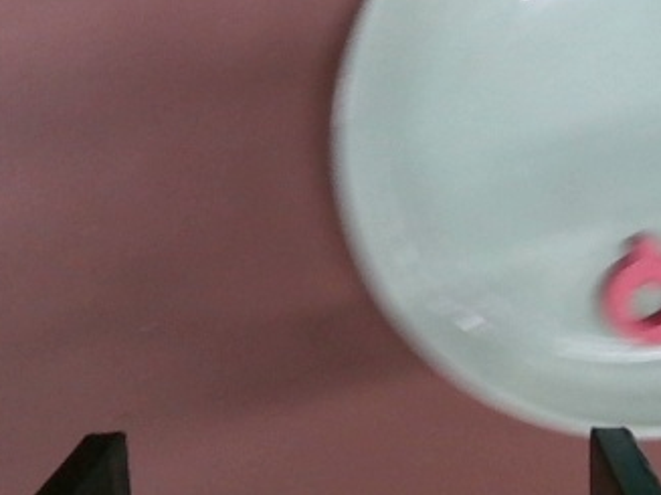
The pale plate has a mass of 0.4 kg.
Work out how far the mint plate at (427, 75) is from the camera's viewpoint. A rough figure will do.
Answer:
~24 centimeters
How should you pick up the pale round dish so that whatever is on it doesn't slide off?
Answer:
Grip the rim and keep it level
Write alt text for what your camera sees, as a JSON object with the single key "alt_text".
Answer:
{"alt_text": "A pale plate holding a pinkish-red ring-shaped object, on a dull reddish-brown surface, with two dark gripper tips at the bottom edge."}
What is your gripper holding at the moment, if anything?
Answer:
Nothing
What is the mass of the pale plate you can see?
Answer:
The pale plate has a mass of 0.4 kg.
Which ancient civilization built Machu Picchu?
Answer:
The Inca
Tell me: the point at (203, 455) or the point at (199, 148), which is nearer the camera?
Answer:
The point at (199, 148)
